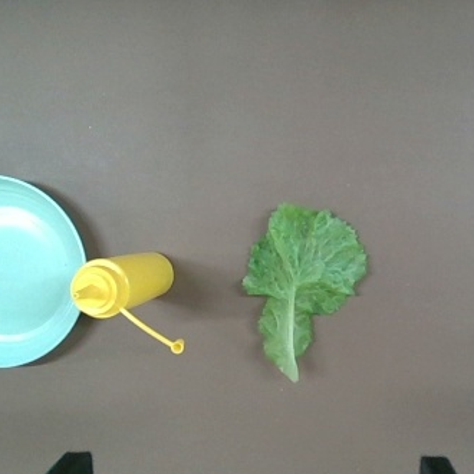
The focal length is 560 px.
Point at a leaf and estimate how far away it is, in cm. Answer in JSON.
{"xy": [309, 263], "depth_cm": 55.3}
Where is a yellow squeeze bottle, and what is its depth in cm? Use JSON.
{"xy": [114, 285], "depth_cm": 43.4}
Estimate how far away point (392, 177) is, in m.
0.559
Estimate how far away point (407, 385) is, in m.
0.575
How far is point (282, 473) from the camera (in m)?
0.591
